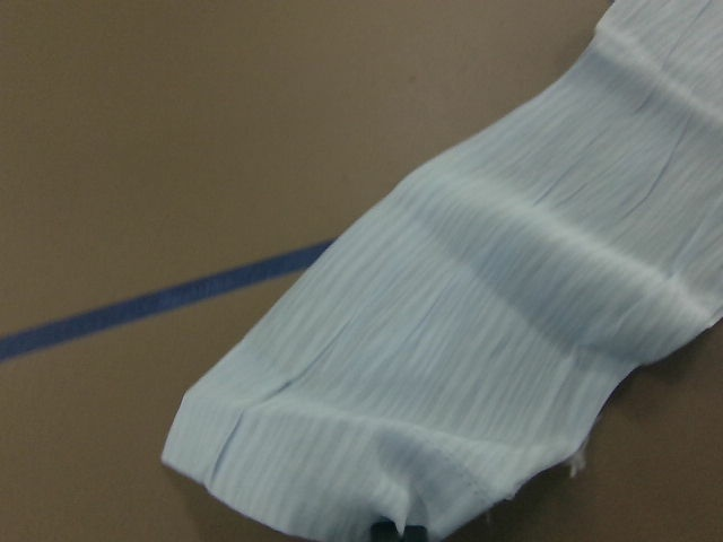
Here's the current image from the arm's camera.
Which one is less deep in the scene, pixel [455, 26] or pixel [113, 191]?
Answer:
Pixel [113, 191]
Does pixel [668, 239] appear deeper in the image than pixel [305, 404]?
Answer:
Yes
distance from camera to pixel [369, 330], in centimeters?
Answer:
20.5 cm
